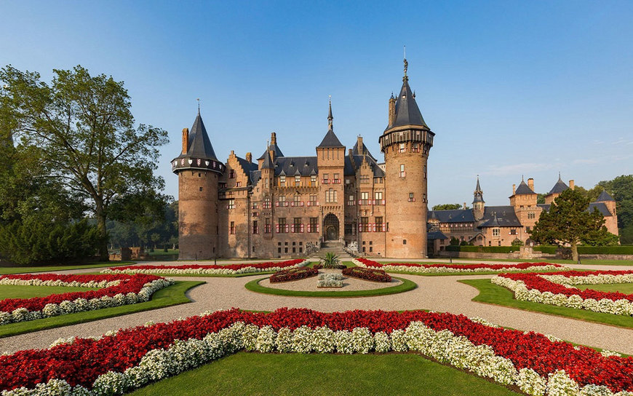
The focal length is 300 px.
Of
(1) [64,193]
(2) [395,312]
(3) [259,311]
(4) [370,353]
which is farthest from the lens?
(1) [64,193]

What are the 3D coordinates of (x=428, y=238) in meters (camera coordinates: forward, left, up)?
(57.12, -21.43, -7.70)

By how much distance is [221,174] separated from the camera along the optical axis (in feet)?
161

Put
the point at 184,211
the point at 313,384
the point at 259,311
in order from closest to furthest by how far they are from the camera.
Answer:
the point at 313,384 < the point at 259,311 < the point at 184,211

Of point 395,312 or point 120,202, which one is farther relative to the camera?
point 120,202

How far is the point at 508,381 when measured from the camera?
19.6ft

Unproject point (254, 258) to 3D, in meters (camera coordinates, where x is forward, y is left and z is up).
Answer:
(44.78, 9.30, -9.08)

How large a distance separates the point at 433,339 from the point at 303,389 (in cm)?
362

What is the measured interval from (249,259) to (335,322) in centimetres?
3650

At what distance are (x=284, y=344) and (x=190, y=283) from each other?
1294cm

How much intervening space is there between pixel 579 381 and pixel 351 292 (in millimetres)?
10082

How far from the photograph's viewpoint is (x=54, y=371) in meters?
5.37

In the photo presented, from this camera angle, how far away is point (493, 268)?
77.5ft

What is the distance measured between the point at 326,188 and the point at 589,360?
3923 cm

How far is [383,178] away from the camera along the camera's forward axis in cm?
4519

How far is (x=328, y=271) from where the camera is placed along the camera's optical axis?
21.2 meters

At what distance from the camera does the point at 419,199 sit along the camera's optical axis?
4175 centimetres

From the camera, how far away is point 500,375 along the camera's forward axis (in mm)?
6082

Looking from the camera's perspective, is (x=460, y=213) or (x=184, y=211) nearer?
(x=184, y=211)

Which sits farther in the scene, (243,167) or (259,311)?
(243,167)

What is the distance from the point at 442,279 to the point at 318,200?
1079 inches

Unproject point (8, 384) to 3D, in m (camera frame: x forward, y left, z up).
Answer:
(4.96, 5.10, -3.09)

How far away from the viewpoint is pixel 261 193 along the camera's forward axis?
46906 millimetres
